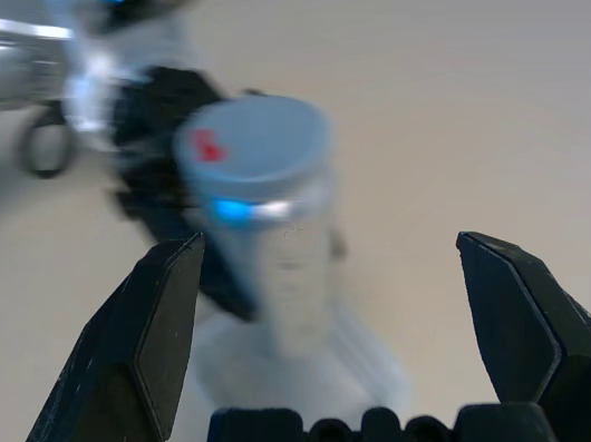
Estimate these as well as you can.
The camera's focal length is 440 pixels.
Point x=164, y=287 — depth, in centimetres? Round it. Close to 9 centimetres.
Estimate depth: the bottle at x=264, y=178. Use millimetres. Estimated at 145 millimetres.
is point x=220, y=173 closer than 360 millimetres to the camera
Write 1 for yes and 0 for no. 1
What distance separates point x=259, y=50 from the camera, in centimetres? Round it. Approximately 56 centimetres.
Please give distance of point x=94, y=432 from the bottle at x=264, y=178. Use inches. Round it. approx 4 inches
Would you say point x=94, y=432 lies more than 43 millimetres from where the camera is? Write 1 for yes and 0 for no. 1
